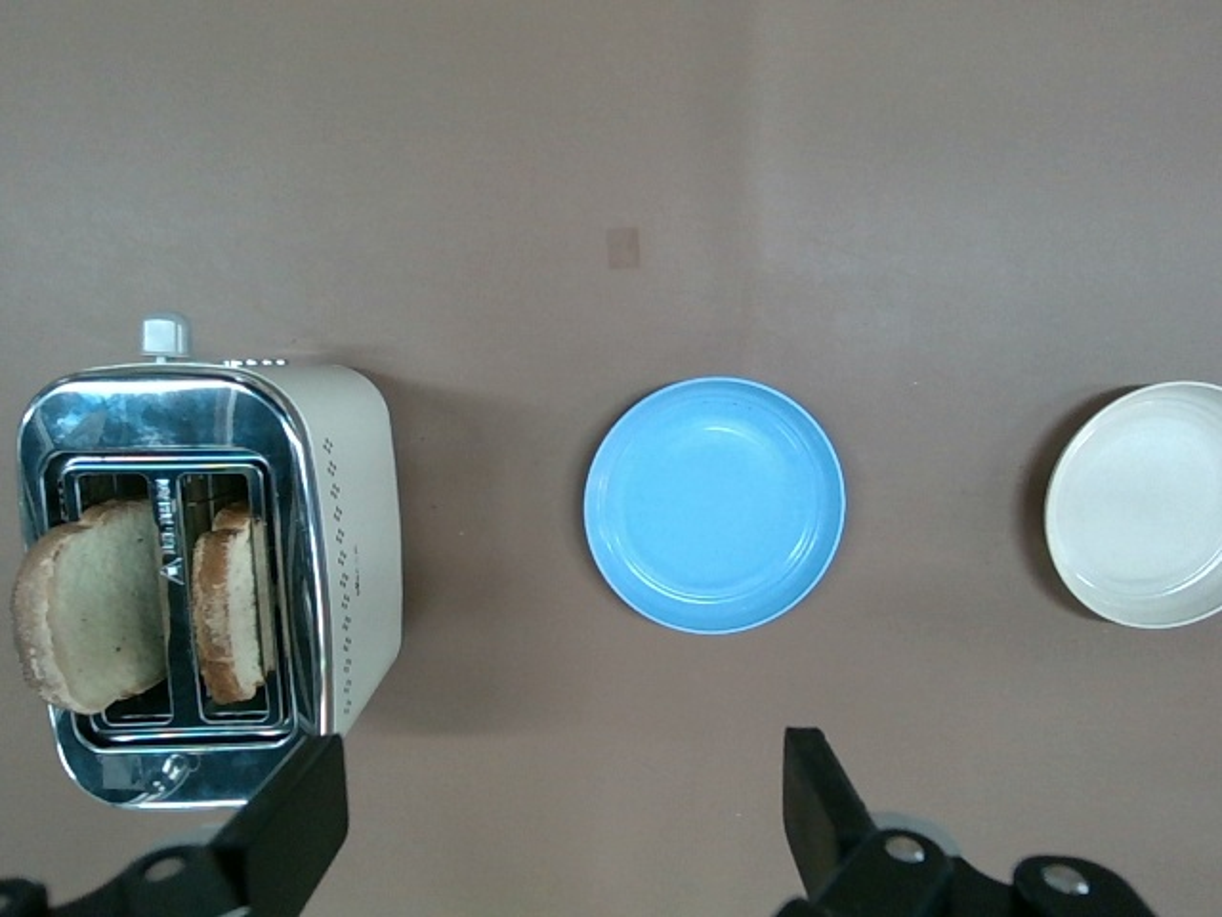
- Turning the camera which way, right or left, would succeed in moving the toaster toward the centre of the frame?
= left
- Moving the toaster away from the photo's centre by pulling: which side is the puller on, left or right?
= left
